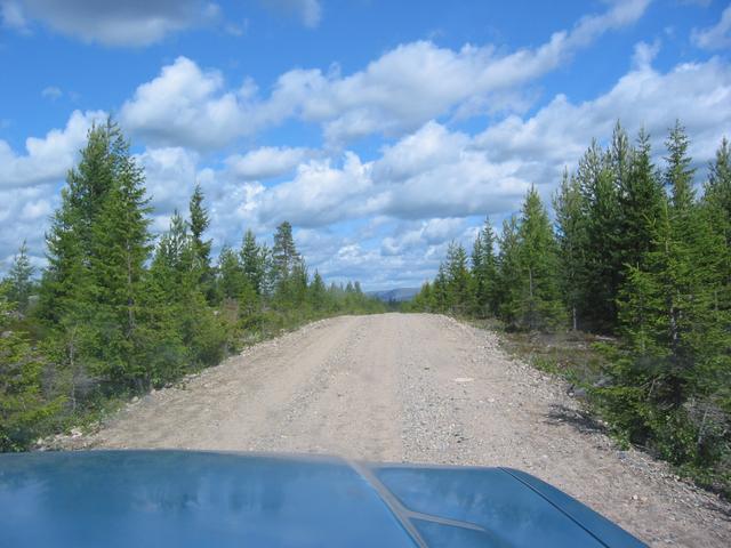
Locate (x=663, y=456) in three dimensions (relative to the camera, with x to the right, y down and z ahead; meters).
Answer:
(4.45, 2.72, 8.48)

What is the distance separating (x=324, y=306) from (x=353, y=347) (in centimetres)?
4080

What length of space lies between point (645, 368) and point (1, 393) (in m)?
10.1

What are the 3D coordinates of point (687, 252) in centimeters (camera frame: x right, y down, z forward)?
(535, -35, 945)

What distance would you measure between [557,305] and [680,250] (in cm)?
1888

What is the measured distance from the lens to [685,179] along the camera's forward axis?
2792 centimetres

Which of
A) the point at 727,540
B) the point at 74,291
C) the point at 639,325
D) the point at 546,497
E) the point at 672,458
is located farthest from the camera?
the point at 74,291

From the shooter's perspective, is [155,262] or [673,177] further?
[673,177]

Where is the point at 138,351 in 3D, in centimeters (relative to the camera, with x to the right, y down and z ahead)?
(-562, 191, 1407)

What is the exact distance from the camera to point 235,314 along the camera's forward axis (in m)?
30.0

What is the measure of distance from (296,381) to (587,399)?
725 cm

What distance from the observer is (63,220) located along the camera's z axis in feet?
80.4

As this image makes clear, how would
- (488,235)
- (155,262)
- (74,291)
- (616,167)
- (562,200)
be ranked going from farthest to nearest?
(488,235) → (562,200) → (616,167) → (74,291) → (155,262)

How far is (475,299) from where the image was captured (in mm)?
49438

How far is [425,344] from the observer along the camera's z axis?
891 inches

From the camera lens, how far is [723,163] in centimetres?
3484

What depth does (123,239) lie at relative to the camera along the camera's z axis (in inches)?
568

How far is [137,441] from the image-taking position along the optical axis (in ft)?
32.9

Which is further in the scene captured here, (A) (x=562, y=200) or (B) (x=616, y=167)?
(A) (x=562, y=200)

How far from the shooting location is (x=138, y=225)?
1471 cm

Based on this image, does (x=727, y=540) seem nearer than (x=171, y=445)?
Yes

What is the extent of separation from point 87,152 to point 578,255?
1078 inches

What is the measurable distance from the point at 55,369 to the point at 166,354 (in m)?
2.53
